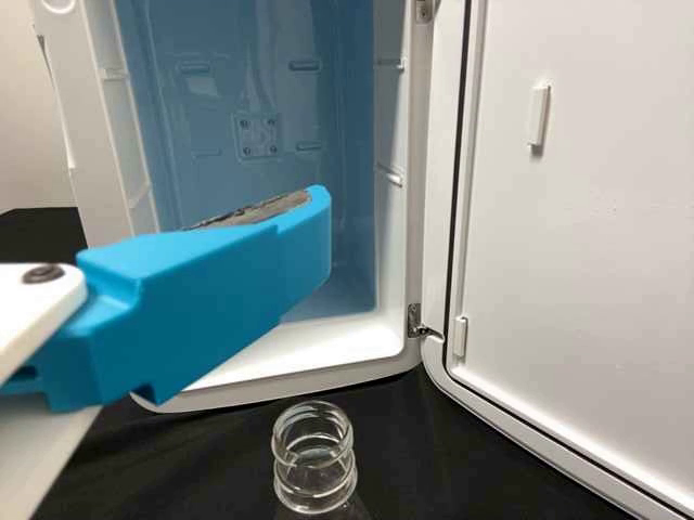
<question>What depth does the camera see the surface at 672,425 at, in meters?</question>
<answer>0.275 meters</answer>
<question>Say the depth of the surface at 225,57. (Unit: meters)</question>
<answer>0.498 meters</answer>
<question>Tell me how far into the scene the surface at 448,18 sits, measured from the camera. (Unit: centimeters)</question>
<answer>31.9 centimeters</answer>
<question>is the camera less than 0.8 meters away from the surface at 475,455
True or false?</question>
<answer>true</answer>
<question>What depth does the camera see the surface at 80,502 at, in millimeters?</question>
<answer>343 millimeters</answer>
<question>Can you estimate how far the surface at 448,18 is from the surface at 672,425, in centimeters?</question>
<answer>28.7 centimeters</answer>
